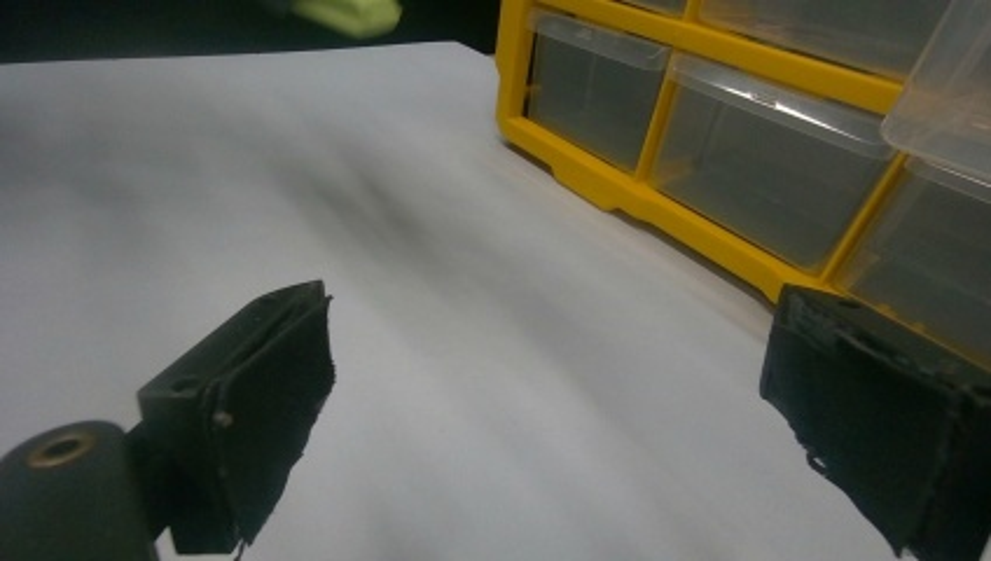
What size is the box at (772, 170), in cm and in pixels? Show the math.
Real size ≈ 10.8 cm
Edge pixels: (665, 135), (862, 200)
Size in pixels = √((862 - 665)² + (200 - 135)²) = 207 px
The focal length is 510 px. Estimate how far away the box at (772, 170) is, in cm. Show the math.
Distance from the camera = focal length × real size / size in pixels = 510 × 10.8 / 207 = 26.6 cm
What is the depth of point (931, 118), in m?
0.138
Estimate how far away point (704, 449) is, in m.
0.198
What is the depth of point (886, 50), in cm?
20.8
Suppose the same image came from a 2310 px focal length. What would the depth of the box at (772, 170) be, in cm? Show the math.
Distance from the camera = focal length × real size / size in pixels = 2310 × 10.8 / 207 = 120.5 cm
